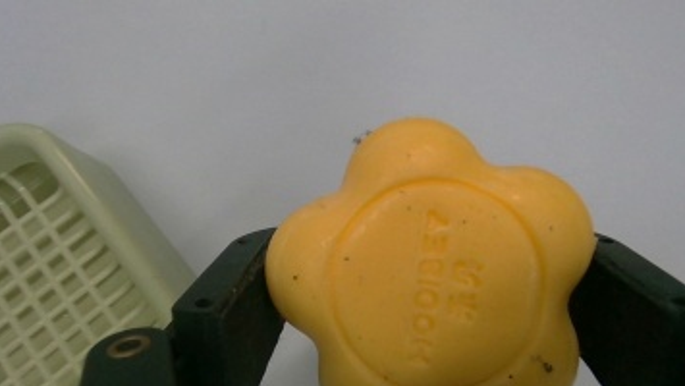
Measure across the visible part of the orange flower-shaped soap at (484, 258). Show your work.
Physical size ≈ 5.3 cm
Opposite edges: (317, 347), (583, 206)
Apparent size = sqrt((583 - 317)^2 + (347 - 206)^2) = 301 px
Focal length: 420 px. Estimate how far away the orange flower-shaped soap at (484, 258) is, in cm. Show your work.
Depth = focal length * physical size / apparent size = 420 * 5.3 / 301 = 7.4 cm
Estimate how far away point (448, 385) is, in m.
0.070
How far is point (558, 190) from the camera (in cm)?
7.3
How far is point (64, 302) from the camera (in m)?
0.146
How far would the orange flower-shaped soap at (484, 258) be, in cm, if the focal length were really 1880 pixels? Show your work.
Depth = focal length * physical size / apparent size = 1880 * 5.3 / 301 = 33.1 cm
